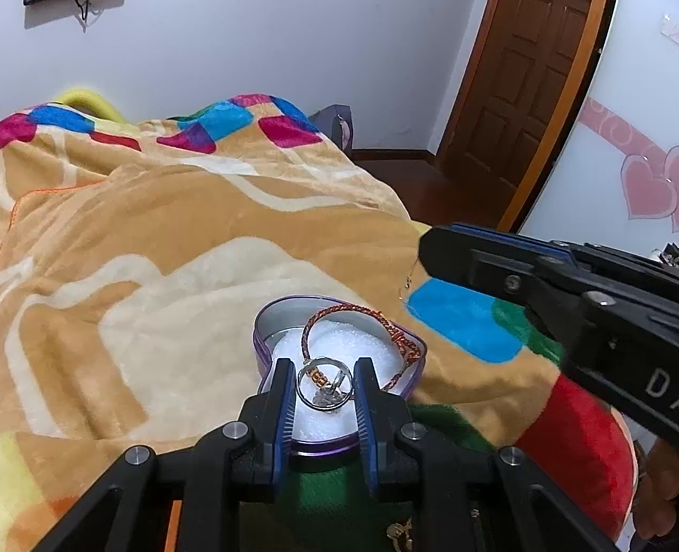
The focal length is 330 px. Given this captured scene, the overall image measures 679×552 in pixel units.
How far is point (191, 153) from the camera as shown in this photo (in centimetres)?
54.0

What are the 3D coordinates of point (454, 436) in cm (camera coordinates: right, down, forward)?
(6.9, 9.4, 16.8)

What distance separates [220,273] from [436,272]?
177mm

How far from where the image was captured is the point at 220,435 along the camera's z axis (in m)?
0.074

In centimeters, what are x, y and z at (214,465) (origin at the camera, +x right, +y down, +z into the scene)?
(-2.9, 4.4, 6.3)

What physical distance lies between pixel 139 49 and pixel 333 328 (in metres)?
1.350

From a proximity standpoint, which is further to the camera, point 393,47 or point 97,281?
point 393,47

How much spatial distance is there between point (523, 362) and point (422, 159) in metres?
2.220

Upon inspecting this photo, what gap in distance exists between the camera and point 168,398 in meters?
0.162

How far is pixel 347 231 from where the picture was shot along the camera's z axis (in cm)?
30.8

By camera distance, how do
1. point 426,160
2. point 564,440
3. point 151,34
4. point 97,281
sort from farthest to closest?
1. point 426,160
2. point 151,34
3. point 97,281
4. point 564,440

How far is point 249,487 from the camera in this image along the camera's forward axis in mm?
63

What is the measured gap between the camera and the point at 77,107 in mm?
819

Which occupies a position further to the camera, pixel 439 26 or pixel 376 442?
pixel 439 26

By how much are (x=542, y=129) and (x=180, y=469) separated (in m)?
1.928

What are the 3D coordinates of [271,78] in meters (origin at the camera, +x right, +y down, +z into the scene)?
(-0.297, -0.897, 1.263)

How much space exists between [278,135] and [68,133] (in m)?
0.414

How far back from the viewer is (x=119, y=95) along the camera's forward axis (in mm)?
930

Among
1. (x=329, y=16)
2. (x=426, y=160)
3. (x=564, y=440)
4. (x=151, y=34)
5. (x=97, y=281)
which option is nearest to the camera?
(x=564, y=440)

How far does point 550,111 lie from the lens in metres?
1.299

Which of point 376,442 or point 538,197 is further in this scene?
point 538,197

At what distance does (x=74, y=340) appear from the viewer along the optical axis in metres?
0.160

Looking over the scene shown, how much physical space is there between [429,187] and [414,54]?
82.3 centimetres
